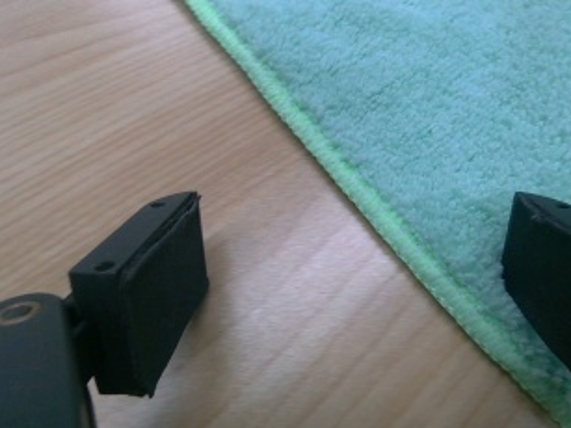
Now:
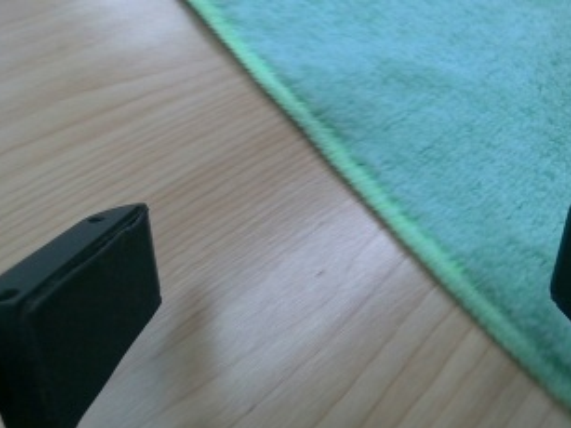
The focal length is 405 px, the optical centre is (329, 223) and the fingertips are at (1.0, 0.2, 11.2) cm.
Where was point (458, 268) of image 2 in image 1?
[397, 219]
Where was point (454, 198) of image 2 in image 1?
[401, 145]
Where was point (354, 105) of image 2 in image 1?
[300, 46]
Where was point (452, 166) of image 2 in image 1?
[402, 112]
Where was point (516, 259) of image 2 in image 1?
[458, 213]
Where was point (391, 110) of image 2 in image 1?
[341, 54]
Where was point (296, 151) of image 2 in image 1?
[247, 101]
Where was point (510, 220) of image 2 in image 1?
[459, 172]
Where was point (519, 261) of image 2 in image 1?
[462, 215]
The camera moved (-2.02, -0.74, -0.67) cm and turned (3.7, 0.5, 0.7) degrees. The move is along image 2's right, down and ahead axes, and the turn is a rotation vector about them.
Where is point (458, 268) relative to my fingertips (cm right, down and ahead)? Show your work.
In image 1: (397, 219)
Lens distortion: small
With the camera's turn undone = (397, 219) rotated by (-3.7, -0.5, -0.7) degrees = (394, 244)
Disparity in x = 394 − 458 = -64 px
Pixels from centre = 394 − 329 = 65 px
Depth = (focal length × move right − pixels from centre × move ahead) / disparity = (405 × (-2.02) − 65 × (-0.67)) / (-64) = (-818.1 − (-43.55)) / (-64) = -774.55 / (-64) = 12.1 cm
Right of the camera = (x − centre x) × depth / focal length = (458 − 329) × 12.1 / 405 = 3.9 cm
Down from the camera = (y − centre y) × depth / focal length = (268 − 223) × 12.1 / 405 = 1.3 cm
From the fingertips = (right, down, depth) − fingertips = (3.9, 1.3, 12.1) − (1.0, 0.2, 11.2) = (2.9, 1.1, 0.9) cm
Is that point where the fingertips would close? maybe
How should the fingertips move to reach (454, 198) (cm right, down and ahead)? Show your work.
In image 1: (401, 145)
Lens distortion: small
With the camera's turn undone = (401, 145) rotated by (-3.7, -0.5, -0.7) degrees = (396, 171)
Disparity in x = 396 − 454 = -58 px
Pixels from centre = 396 − 329 = 67 px
Depth = (focal length × move right − pixels from centre × move ahead) / disparity = (405 × (-2.02) − 67 × (-0.67)) / (-58) = (-818.1 − (-44.89)) / (-58) = -773.21 / (-58) = 13.3 cm
Right of the camera = (x − centre x) × depth / focal length = (454 − 329) × 13.3 / 405 = 4.1 cm
Down from the camera = (y − centre y) × depth / focal length = (198 − 223) × 13.3 / 405 = -0.8 cm
From the fingertips = (right, down, depth) − fingertips = (4.1, -0.8, 13.3) − (1.0, 0.2, 11.2) = (3.1, -1.0, 2.1) cm
Is that point where the fingertips would close? no
